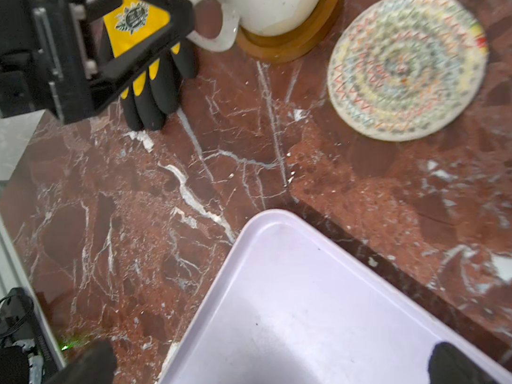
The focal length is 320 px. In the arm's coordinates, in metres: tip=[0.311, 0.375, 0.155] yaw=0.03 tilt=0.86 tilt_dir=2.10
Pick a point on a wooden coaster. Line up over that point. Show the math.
Wooden coaster: at (277, 49)
Spot straight below the gripper: (366, 304)
Error right in the picture ≈ -0.056 m
Error up in the picture ≈ 0.195 m
Picture right, in the arm's axes = (cos(yaw), sin(yaw)) = (cos(0.03), sin(0.03)) = (1.000, 0.030)
Picture up, in the arm's axes = (-sin(yaw), cos(yaw)) = (-0.030, 1.000)
Move = error right × picture right + error up × picture up = -0.056 × (1.000, 0.030) + 0.195 × (-0.030, 1.000) = (-0.062, 0.193) m
Goal = tip + move = (0.311, 0.375) + (-0.062, 0.193) = (0.249, 0.568) m
Distance to move = √((-0.062)² + 0.193²) = 0.203 m
Lined up before moving (within 0.02 m)? 0.203 ≥ 0.02, so no
